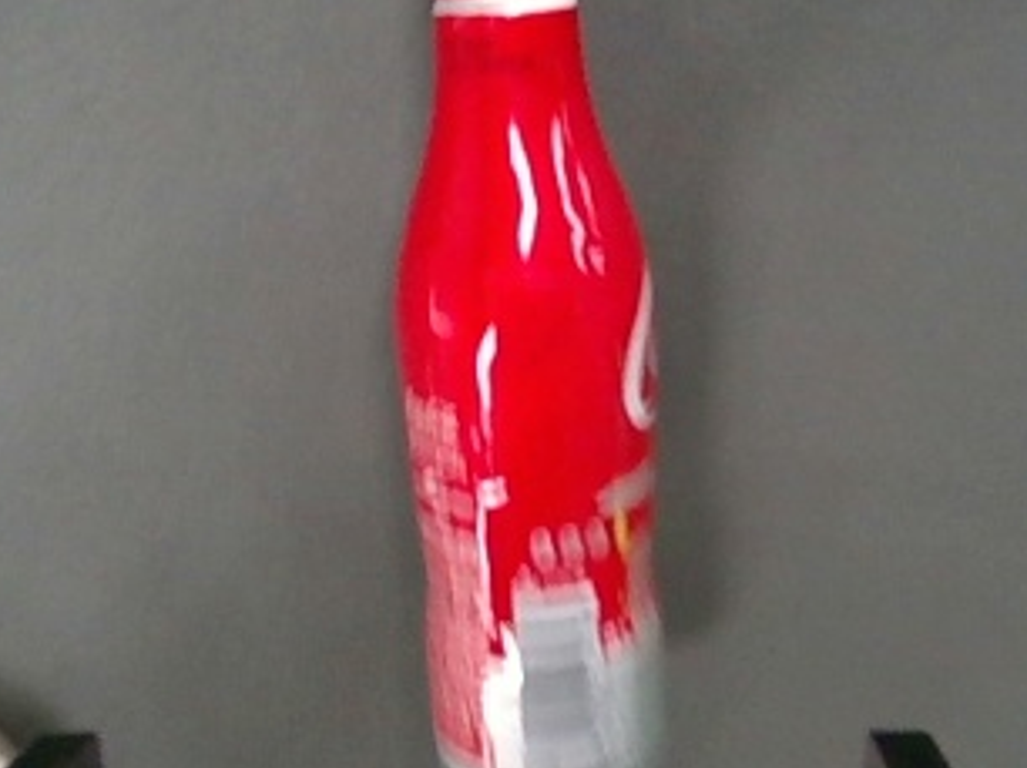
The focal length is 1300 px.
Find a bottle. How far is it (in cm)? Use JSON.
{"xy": [531, 414], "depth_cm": 23.3}
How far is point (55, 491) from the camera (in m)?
0.287
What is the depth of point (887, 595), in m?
0.312
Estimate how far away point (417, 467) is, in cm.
25.1
